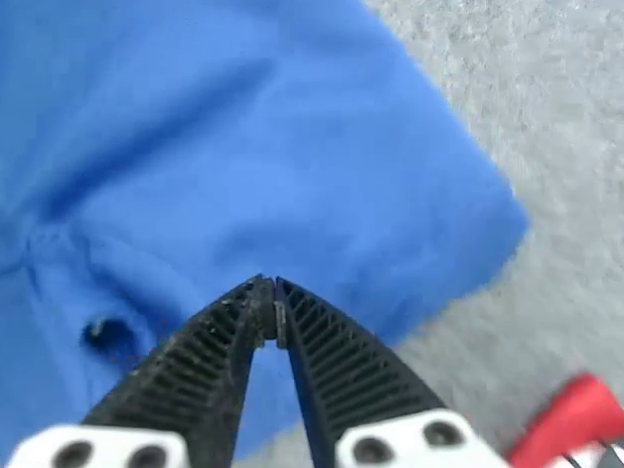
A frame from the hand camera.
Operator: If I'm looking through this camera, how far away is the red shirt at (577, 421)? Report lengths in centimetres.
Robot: 22.6
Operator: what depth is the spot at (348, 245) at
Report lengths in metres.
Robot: 0.197
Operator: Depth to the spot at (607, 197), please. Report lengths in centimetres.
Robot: 23.5
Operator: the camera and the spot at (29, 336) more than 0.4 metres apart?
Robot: No
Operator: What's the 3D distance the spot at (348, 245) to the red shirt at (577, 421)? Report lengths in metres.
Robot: 0.145
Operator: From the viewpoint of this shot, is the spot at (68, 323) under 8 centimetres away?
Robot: No
